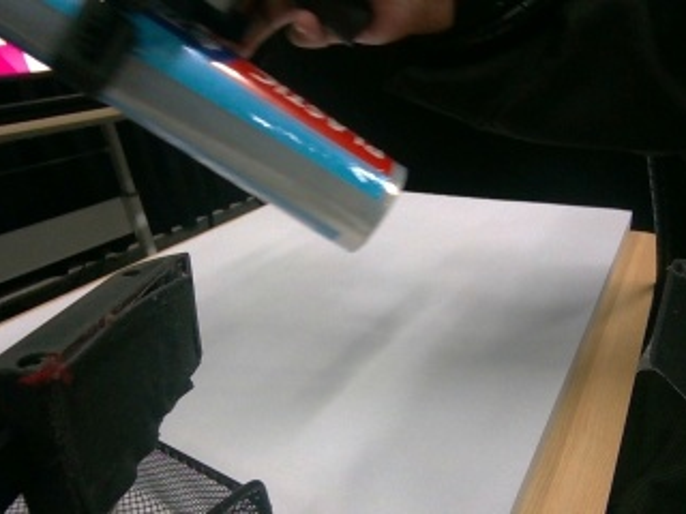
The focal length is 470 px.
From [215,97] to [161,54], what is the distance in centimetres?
2.9

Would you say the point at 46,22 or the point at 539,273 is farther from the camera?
the point at 539,273

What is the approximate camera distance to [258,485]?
0.571 ft

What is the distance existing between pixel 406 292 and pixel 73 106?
3.352 ft

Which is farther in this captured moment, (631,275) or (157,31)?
(631,275)

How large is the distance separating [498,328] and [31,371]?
1.150ft

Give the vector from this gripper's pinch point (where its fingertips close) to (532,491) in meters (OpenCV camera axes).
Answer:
(0.083, 0.120, 0.131)

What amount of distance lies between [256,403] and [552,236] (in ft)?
1.212

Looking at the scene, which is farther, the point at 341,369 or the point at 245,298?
the point at 245,298

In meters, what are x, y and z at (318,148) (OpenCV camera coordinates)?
(-0.012, -0.053, 0.231)

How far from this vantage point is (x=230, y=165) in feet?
0.763

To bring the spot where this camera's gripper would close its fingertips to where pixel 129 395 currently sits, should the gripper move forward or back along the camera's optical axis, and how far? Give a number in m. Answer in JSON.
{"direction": "back", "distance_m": 0.040}

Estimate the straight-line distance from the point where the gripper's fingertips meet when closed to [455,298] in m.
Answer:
0.316

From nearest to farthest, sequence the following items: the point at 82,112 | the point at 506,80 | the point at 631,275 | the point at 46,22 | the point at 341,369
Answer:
the point at 46,22
the point at 506,80
the point at 341,369
the point at 631,275
the point at 82,112

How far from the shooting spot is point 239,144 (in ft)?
0.743

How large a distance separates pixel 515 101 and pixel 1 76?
68.80 inches

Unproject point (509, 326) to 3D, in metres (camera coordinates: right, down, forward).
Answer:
(0.134, 0.056, 0.364)

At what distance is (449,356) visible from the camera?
1.121ft

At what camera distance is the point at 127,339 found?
0.233 ft

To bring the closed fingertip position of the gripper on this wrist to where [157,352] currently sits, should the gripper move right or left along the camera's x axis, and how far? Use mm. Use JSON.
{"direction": "left", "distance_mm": 50}

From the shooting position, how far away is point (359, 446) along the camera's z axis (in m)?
0.277

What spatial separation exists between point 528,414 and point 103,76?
29.0 cm

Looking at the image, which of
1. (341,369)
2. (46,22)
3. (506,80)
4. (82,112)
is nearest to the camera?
(46,22)

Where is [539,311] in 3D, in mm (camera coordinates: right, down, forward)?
(166, 46, 379)

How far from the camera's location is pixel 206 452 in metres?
0.290

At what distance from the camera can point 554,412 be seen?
28.2 cm

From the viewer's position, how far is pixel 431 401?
0.992ft
